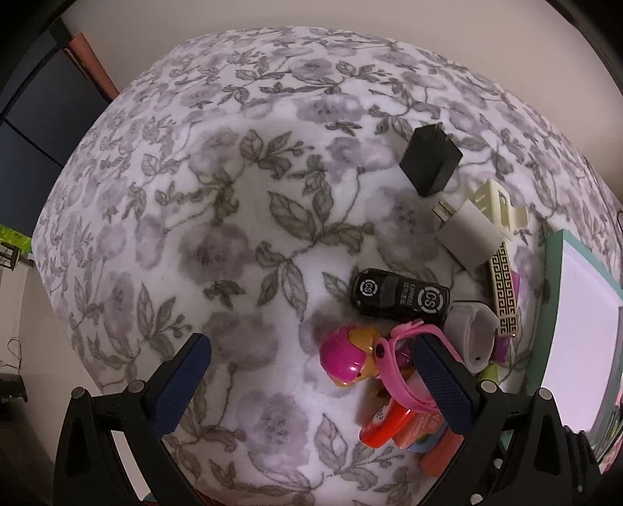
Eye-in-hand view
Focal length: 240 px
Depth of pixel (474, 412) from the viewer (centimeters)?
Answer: Approx. 5.4 centimetres
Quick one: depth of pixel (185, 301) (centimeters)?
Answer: Approx. 18.5 centimetres
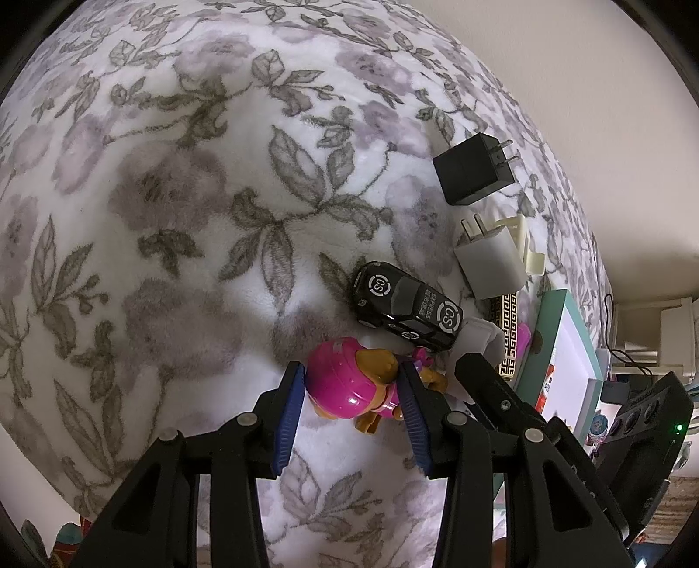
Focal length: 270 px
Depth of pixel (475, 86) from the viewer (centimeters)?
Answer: Approx. 23.7 centimetres
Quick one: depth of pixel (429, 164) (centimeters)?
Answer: Approx. 18.2 centimetres
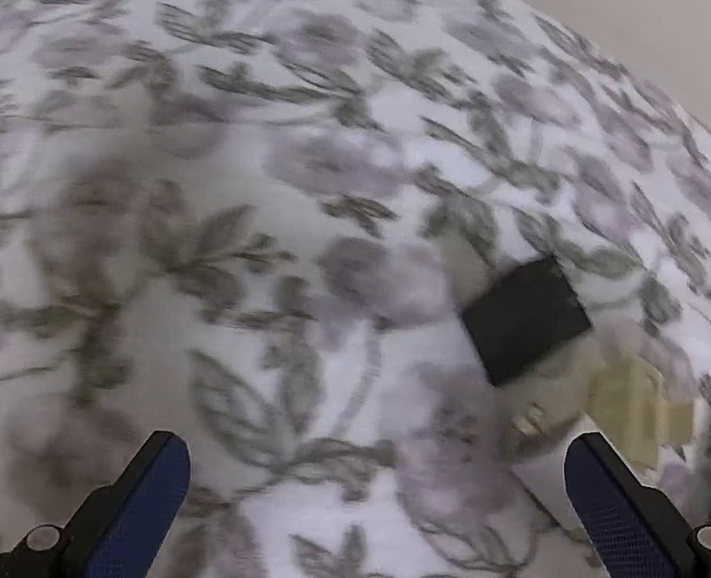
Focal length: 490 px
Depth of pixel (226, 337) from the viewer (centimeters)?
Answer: Approx. 20.3 centimetres
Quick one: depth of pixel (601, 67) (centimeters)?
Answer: Approx. 35.3 centimetres
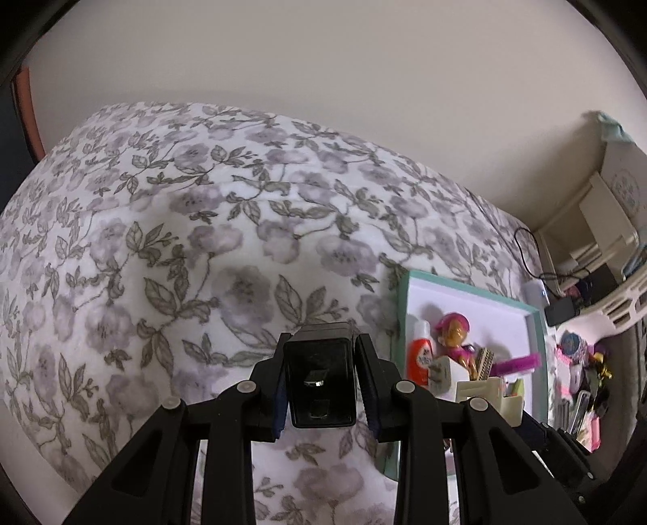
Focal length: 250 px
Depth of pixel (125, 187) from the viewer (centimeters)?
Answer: Approx. 27.1 centimetres
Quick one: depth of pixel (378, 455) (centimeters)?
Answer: Approx. 19.8 centimetres
